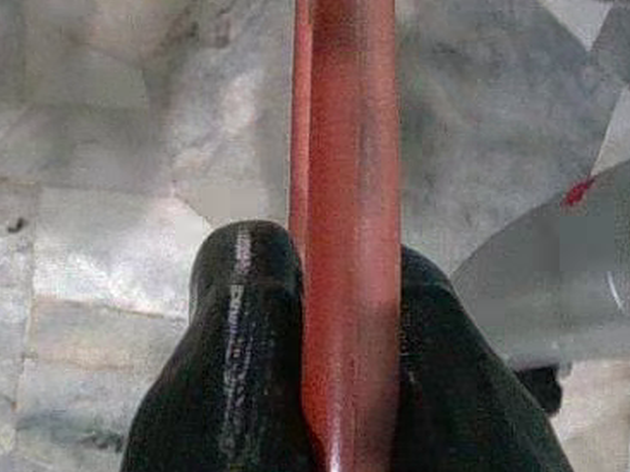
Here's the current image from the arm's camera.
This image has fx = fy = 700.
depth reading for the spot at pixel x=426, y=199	94 cm
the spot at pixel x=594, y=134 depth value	101 cm
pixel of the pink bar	x=352, y=133
